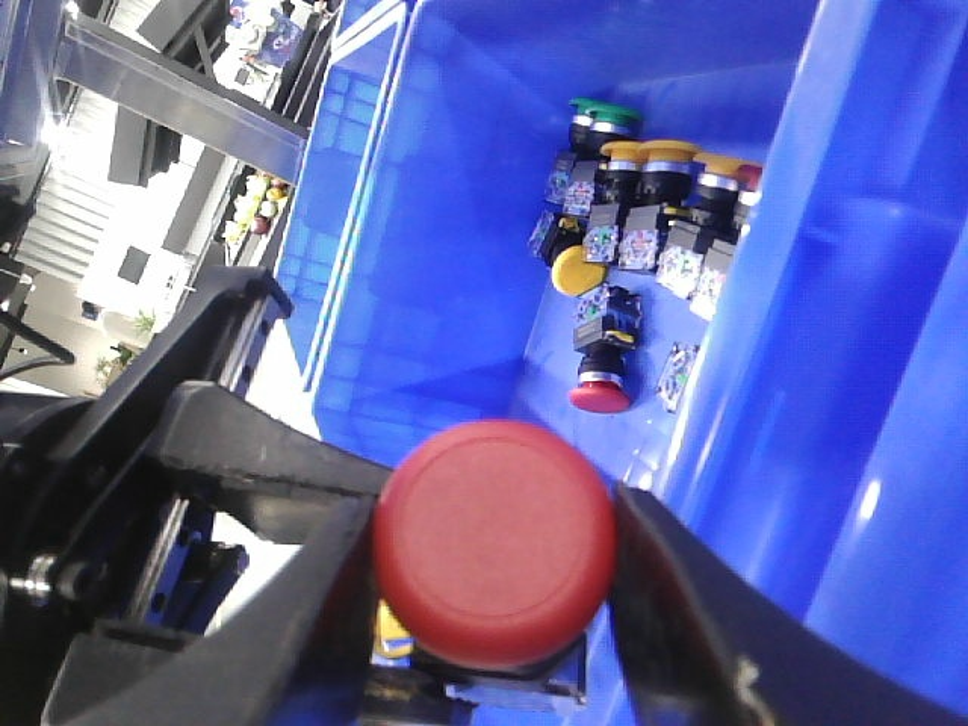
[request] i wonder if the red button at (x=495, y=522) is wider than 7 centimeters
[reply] no
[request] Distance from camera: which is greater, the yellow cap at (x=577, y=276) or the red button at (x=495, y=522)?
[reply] yellow cap
